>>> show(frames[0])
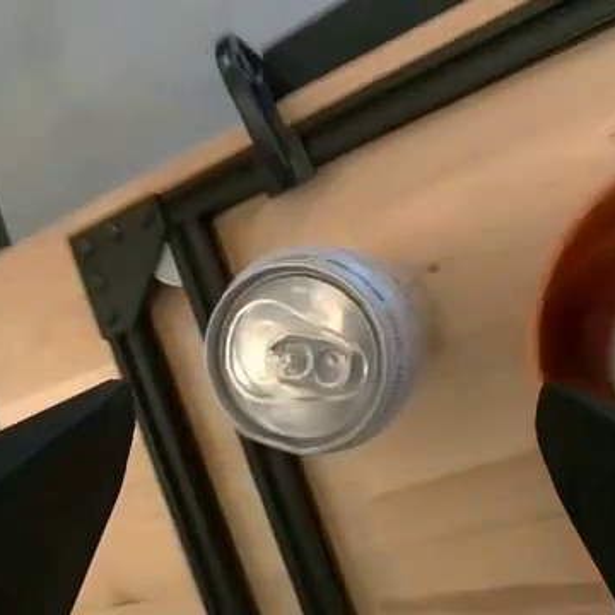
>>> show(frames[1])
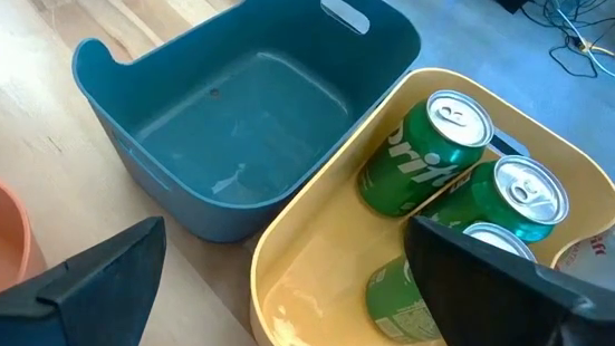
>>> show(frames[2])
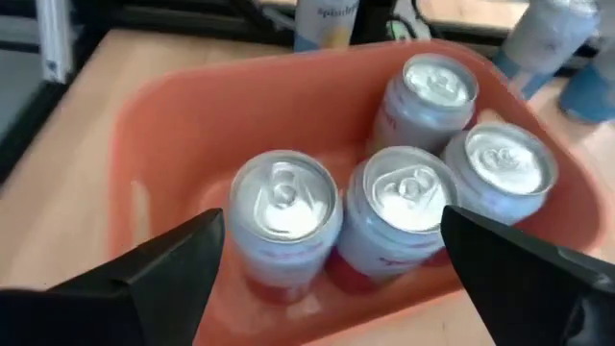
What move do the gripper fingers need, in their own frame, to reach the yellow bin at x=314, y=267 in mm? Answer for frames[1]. Measured from the fingertips in the gripper frame, the yellow bin at x=314, y=267 lies 41 mm right, 135 mm down and 178 mm forward.
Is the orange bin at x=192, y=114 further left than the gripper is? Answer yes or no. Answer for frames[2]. Yes
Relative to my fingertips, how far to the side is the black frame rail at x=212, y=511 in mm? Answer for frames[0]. The TCP must translate sideways to align with the black frame rail at x=212, y=511, by 41 mm left.
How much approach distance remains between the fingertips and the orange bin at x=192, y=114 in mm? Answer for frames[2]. For the fingertips to be even with the orange bin at x=192, y=114, the arm must advance 140 mm.
